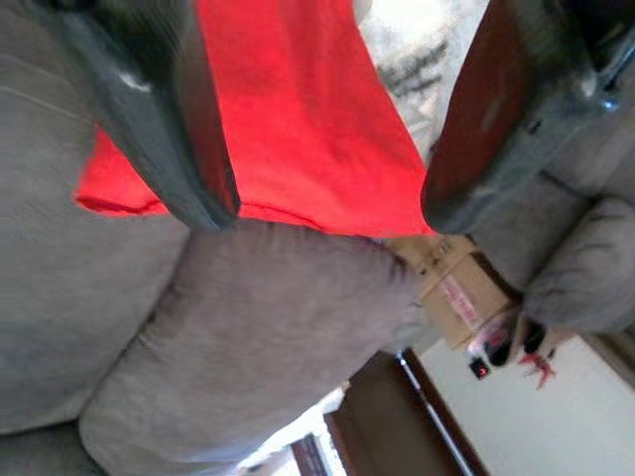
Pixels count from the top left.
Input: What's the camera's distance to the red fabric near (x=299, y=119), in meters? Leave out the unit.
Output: 0.338
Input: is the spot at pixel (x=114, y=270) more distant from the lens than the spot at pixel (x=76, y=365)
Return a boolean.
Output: false
